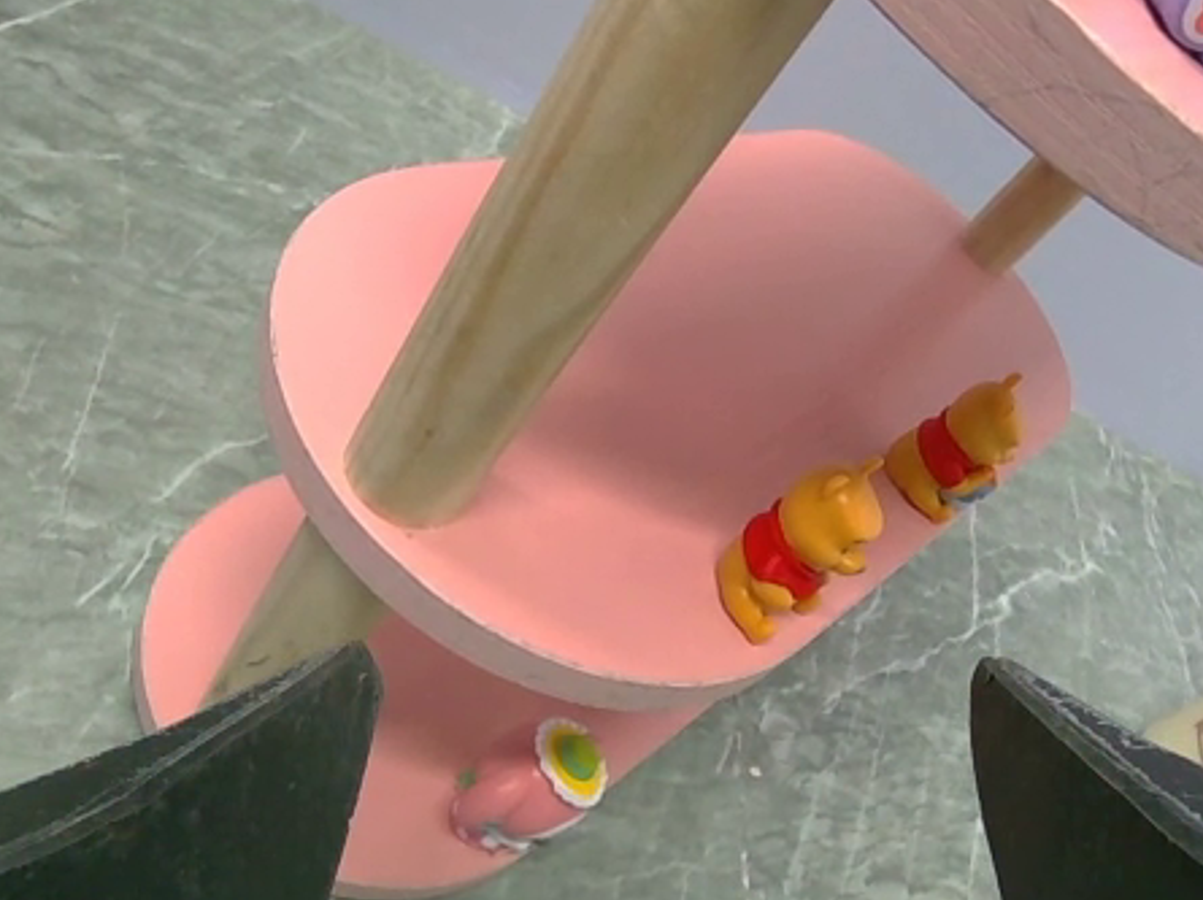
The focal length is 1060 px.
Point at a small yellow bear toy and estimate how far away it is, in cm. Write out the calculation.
Location: (817, 528)
Edge pixels: (724, 603), (874, 493)
Size in the image = √((874 - 724)² + (603 - 493)²) = 186 px
Physical size ≈ 4.9 cm
Depth = focal length · physical size / size in the image = 1060 · 4.9 / 186 = 27.9 cm
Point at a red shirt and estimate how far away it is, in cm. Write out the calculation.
Location: (771, 555)
Edge pixels: (753, 520), (804, 599)
Size in the image = √((804 - 753)² + (599 - 520)²) = 94 px
Physical size ≈ 2.4 cm
Depth = focal length · physical size / size in the image = 1060 · 2.4 / 94 = 27.1 cm
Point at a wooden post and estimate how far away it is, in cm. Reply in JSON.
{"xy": [1042, 195], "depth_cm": 48.4}
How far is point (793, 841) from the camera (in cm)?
50.7
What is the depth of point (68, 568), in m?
0.385
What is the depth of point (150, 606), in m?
0.378
